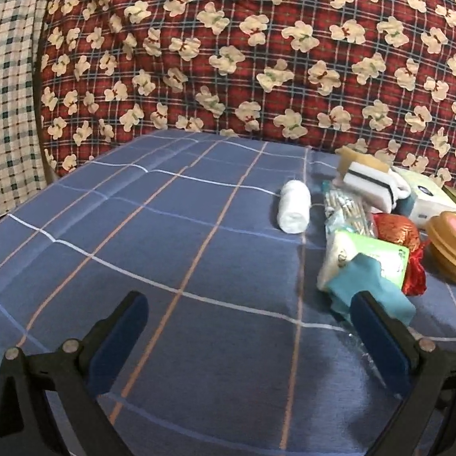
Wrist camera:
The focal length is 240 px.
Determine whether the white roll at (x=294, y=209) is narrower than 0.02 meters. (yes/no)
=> No.
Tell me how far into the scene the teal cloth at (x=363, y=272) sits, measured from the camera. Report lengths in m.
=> 0.14
